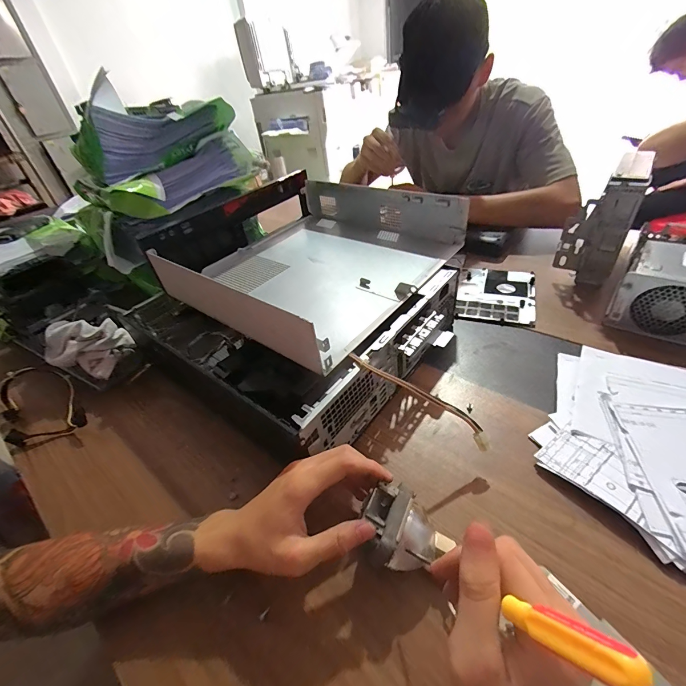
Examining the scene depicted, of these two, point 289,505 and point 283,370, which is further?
point 283,370

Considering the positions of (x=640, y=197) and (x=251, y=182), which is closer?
(x=640, y=197)

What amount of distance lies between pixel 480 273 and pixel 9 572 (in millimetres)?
725

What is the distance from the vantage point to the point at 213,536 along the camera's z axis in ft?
0.910

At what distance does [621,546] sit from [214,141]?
31.82 inches

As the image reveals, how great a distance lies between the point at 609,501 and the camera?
30.1 cm

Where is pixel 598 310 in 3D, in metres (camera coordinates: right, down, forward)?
(0.386, -0.050, 0.507)

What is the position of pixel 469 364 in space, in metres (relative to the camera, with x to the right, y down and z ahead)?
(0.178, 0.031, 0.469)

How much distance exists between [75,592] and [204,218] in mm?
491

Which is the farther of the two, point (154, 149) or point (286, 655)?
point (154, 149)

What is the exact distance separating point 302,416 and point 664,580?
12.39 inches

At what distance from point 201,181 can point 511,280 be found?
0.608 meters

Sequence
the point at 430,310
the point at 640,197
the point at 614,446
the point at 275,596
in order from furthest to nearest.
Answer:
the point at 640,197 > the point at 430,310 > the point at 614,446 > the point at 275,596

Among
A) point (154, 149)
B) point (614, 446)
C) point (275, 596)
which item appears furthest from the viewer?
point (154, 149)

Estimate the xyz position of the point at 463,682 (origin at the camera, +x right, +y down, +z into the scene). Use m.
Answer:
(0.056, 0.159, 0.157)

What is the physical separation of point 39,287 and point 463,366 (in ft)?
2.449

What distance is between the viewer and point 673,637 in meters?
0.239

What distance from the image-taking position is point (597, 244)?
0.544 m

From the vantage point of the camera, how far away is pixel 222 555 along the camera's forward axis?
0.267 m

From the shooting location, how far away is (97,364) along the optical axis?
0.502m

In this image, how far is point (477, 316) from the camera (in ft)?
1.780

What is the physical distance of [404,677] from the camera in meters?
0.243

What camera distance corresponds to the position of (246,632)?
0.894 ft
